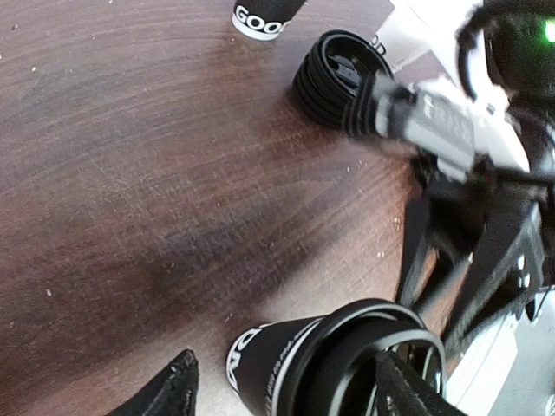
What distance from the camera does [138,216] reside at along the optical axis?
0.626ft

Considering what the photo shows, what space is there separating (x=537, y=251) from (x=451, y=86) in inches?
3.48

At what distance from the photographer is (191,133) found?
0.744ft

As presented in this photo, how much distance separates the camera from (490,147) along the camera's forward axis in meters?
0.11

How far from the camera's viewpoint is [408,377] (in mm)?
72

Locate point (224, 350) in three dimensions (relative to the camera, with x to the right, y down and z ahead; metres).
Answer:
(-0.044, 0.095, 0.190)

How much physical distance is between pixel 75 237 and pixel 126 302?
2.27 inches

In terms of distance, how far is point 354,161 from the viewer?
0.30 meters

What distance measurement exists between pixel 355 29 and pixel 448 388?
0.53m

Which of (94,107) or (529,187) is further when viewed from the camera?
(94,107)

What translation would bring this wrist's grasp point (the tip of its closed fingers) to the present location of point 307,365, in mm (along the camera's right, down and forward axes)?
(7, 1, 3)

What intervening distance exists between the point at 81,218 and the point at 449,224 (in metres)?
0.24

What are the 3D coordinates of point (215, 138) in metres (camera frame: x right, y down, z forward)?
(-0.059, -0.066, 0.235)

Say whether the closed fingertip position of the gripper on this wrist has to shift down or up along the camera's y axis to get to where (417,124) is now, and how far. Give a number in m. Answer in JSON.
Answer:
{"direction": "up", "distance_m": 0.084}

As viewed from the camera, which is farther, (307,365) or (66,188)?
(66,188)

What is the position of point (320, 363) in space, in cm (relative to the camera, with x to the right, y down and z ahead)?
(1.3, 5.3, 9.5)

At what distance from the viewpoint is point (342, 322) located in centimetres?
10.3

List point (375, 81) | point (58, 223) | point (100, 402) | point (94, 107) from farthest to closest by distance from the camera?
point (94, 107) > point (58, 223) > point (100, 402) > point (375, 81)

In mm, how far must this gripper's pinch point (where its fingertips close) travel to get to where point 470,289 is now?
86

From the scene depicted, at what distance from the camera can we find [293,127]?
274 mm

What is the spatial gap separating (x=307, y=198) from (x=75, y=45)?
27.5 cm

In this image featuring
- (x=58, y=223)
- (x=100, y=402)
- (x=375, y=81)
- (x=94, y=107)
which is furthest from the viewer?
(x=94, y=107)

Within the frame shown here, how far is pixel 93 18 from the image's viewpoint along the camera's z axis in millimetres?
212

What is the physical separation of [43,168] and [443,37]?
18.28 inches

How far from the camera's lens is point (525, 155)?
0.359 feet

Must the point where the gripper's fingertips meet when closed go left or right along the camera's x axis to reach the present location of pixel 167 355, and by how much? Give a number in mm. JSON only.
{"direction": "left", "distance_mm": 81}

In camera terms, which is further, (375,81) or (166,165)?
(166,165)
